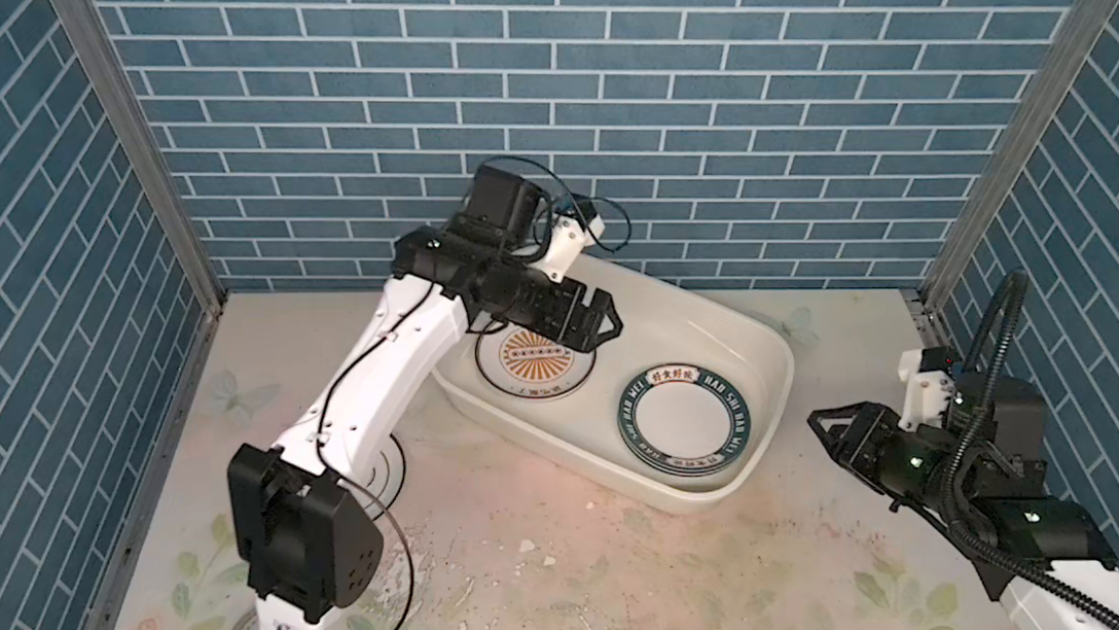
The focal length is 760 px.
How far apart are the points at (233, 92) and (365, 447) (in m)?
0.662
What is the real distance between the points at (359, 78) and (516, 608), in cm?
69.6
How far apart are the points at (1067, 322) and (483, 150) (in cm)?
79.9
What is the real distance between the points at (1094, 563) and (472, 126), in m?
0.841
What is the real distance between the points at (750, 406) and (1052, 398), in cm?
38.4
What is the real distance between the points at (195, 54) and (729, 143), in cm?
71.1
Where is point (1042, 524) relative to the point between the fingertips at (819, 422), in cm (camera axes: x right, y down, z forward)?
7.0, 5.3, -25.0
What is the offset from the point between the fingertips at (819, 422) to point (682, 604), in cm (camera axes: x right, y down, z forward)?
-12.2, 22.8, 11.7
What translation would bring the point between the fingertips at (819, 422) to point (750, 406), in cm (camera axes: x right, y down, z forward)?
0.6, 0.0, 28.9
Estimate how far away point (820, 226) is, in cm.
117.9
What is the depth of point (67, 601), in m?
0.900
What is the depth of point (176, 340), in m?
1.171
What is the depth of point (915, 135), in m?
1.047
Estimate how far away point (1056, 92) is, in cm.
98.6
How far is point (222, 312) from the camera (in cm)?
122.9
